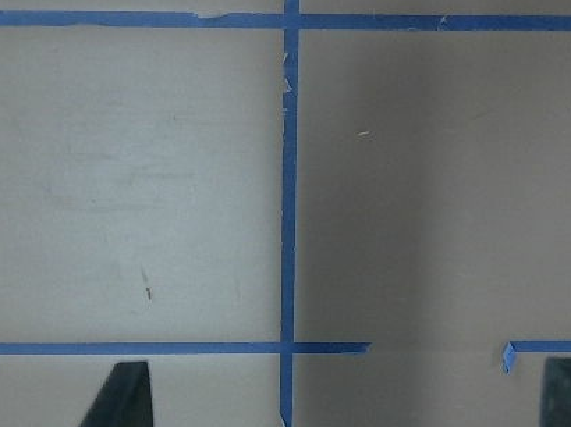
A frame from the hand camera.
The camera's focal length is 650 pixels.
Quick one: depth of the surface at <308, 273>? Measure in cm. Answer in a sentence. Relative to the camera, the surface at <308, 273> sits at a depth of 47.5cm.
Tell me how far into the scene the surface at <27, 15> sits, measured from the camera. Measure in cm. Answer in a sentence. The distance between the lens and the surface at <27, 15> is 42.2cm.
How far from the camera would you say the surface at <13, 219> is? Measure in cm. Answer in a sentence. From the lens, the surface at <13, 219> is about 46.0cm away.
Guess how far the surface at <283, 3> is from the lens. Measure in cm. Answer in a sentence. Looking through the camera, the surface at <283, 3> is about 42.2cm away.
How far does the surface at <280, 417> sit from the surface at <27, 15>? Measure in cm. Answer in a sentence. The distance of the surface at <27, 15> from the surface at <280, 417> is about 34.1cm.
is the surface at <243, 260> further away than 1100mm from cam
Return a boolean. false
